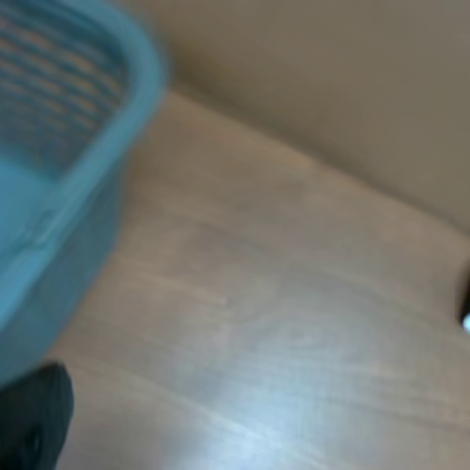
How far away from the fingertips is the grey plastic basket located at (18, 82)? [inches] A rough figure will do.
15 inches
